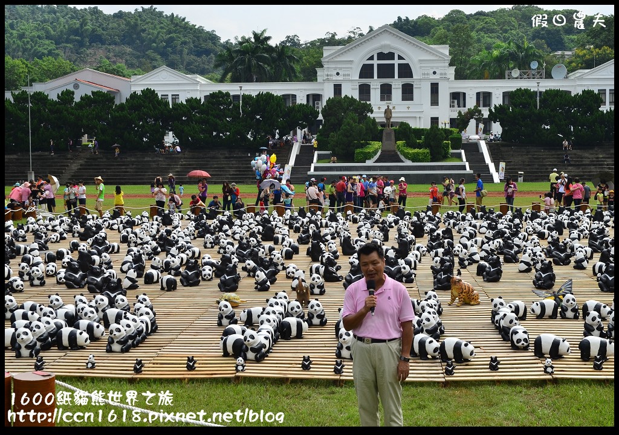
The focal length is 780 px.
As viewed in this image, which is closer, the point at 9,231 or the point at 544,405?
the point at 544,405

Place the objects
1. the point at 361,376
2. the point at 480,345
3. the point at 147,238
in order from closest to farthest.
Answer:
1. the point at 361,376
2. the point at 480,345
3. the point at 147,238

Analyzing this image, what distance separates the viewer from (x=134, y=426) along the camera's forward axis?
326 inches

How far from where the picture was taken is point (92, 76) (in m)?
79.9

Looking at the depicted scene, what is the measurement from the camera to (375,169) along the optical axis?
52656 millimetres

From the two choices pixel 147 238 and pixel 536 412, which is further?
pixel 147 238

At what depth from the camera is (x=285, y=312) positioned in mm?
12195

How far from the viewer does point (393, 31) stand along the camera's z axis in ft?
247

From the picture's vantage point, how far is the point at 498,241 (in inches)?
768

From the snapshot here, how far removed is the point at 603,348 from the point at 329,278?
713cm

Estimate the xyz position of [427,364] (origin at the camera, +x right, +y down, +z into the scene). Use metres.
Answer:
(1.55, 1.92, 10.25)

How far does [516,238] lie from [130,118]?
4559 cm

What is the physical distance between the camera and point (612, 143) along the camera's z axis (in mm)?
61062

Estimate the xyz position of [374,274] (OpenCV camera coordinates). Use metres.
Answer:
(0.60, 0.53, 7.20)

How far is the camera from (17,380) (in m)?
6.98

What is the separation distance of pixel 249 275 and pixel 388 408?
10.2 metres

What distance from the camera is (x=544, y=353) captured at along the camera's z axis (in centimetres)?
1047

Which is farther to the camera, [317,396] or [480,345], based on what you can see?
[480,345]

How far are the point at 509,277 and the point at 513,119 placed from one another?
4641 centimetres

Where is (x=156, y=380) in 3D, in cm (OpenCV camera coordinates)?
(-193, 206, 985)

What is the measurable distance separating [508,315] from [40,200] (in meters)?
23.8

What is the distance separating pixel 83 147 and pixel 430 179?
3094 centimetres

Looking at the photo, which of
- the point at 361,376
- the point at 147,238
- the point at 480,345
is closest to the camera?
the point at 361,376
